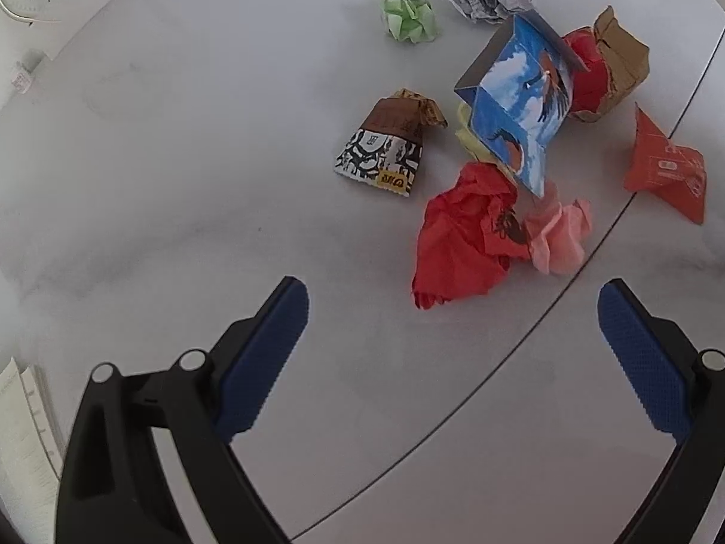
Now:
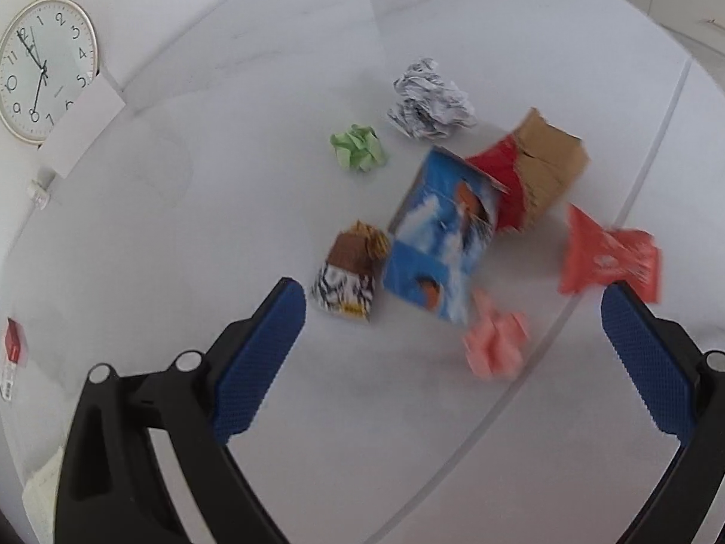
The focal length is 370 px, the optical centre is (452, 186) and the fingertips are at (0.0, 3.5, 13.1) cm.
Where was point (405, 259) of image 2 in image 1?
[490, 109]
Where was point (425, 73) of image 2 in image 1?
out of view
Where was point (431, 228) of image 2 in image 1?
[515, 85]
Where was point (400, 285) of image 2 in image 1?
[487, 132]
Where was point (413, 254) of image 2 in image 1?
[496, 108]
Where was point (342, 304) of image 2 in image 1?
[380, 173]
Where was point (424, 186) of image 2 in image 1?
[515, 40]
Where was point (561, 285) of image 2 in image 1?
[626, 180]
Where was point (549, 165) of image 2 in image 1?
[624, 61]
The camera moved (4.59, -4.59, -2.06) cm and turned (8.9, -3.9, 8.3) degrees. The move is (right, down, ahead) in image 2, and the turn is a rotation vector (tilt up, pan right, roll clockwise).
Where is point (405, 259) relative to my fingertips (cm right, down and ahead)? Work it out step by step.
Same point in image 1: (490, 109)
Lens distortion: small
With the camera's turn undone = (490, 109) rotated by (-8.9, 3.9, -8.3) degrees = (507, 161)
Parallax in x = 507 − 405 = 102 px
Pixels from centre = 507 − 452 = 55 px
Depth = (focal length × move right − pixels from centre × move ahead) ÷ parallax = (370 × 4.59 − 55 × (-2.06)) ÷ 102 = (1698.3 − (-113.3)) ÷ 102 = 1811.6 ÷ 102 = 17.8 cm
Right of the camera = (x − centre x) × depth ÷ focal length = (405 − 452) × 17.8 ÷ 370 = -2.3 cm
Down from the camera = (y − centre y) × depth ÷ focal length = (259 − 186) × 17.8 ÷ 370 = 3.5 cm
From the fingertips = (right, down, depth) − fingertips = (-2.3, 3.5, 17.8) − (0.0, 3.5, 13.1) = (-2.3, 0.0, 4.7) cm
Between the fingers? no
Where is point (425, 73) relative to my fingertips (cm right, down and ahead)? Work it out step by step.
Same point in image 1: out of view, so can't triangulate
Estimated depth ≈ 26.7 cm
Right of the camera ≈ -2.0 cm
Down from the camera ≈ -8.5 cm
From the fingertips = (right, down, depth) − fingertips = (-2.0, -8.5, 26.7) − (0.0, 3.5, 13.1) = (-2.0, -12.0, 13.6) cm
Between the fingers? no
